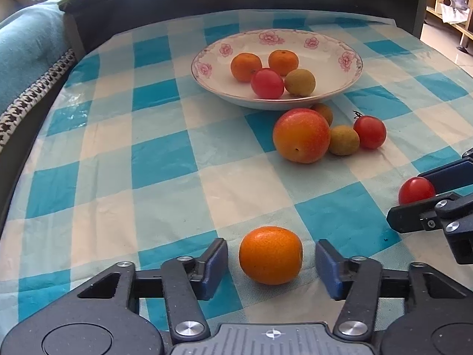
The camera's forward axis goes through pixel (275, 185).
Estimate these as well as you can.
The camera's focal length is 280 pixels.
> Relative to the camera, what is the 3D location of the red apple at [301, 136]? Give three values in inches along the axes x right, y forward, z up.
(0.8, 7.7, 1.3)
